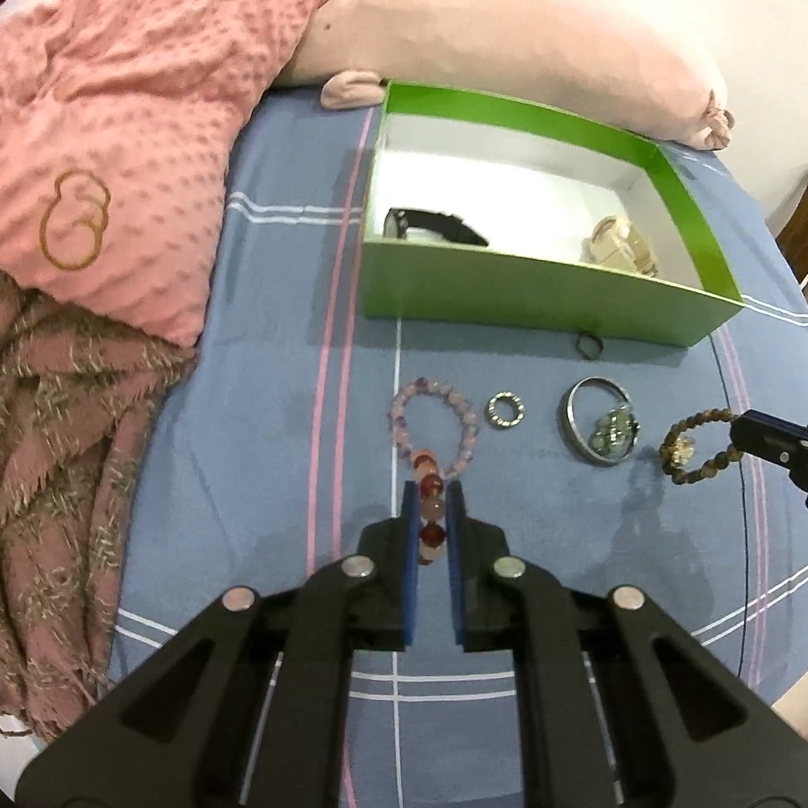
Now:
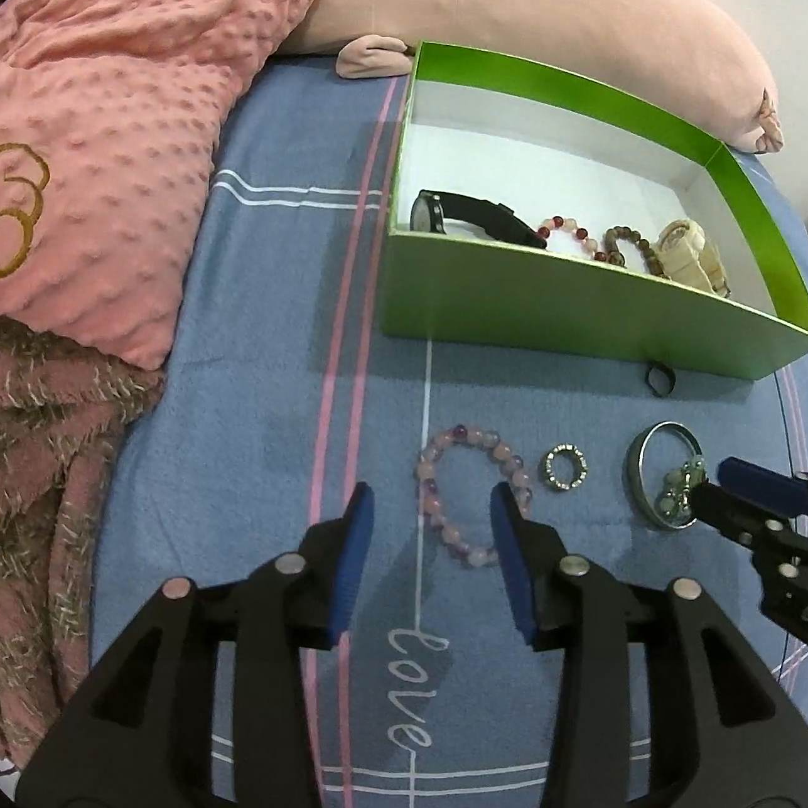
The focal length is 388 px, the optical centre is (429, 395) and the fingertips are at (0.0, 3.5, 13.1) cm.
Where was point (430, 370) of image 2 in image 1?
[400, 341]
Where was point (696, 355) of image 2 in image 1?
[624, 325]
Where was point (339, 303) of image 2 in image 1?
[331, 295]
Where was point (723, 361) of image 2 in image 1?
[650, 329]
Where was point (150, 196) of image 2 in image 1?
[184, 215]
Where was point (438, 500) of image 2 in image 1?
[406, 432]
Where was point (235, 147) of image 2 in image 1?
[241, 173]
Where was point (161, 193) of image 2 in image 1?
[192, 213]
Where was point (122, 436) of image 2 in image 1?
[163, 397]
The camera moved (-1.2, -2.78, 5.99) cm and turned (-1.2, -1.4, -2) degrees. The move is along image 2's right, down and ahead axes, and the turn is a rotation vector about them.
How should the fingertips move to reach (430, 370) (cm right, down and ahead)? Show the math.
Match in image 1: (400, 341)
Lens distortion: small
Without the rotation = (400, 341) rotated by (1.2, 1.4, 2) degrees = (411, 332)
Disparity in y = 332 - 370 = -38 px
Pixels from centre = 332 - 395 = -63 px
Depth = (focal length × move down - pixels from centre × move ahead) / disparity = (388 × (-2.78) - (-63) × 5.99) / (-38) = (-1078.64 - (-377.37)) / (-38) = -701.27 / (-38) = 18.5 cm
Right of the camera = (x - centre x) × depth / focal length = (430 - 429) × 18.5 / 388 = 0.0 cm
Down from the camera = (y - centre y) × depth / focal length = (370 - 395) × 18.5 / 388 = -1.2 cm
Offset = (right, down, depth) - fingertips = (0.0, -1.2, 18.5) - (0.0, 3.5, 13.1) = (0.0, -4.7, 5.4) cm
Would closing now pinch that exact spot? no
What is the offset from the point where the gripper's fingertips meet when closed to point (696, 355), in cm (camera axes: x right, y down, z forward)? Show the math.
Match in image 1: (624, 325)
Lens distortion: too large to triangulate
Depth by eye ≈ 18.6 cm
Right of the camera ≈ 15.6 cm
Down from the camera ≈ -2.3 cm
Offset = (right, down, depth) - fingertips = (15.6, -2.3, 18.6) - (0.0, 3.5, 13.1) = (15.6, -5.8, 5.5) cm
Would closing now pinch that exact spot? no
